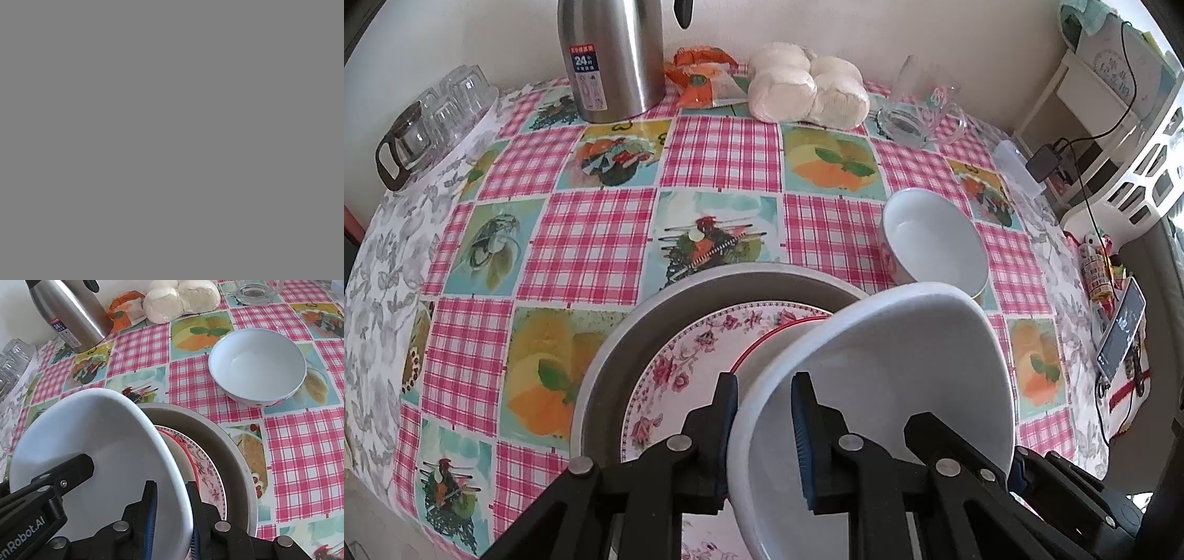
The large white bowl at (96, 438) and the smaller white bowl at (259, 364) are 20.6 cm apart.
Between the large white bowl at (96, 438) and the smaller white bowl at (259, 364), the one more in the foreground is the large white bowl.
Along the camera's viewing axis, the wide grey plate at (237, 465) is 16.7 cm out.
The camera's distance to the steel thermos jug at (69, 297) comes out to 33.6 cm.
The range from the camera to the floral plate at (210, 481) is 17.6 cm.
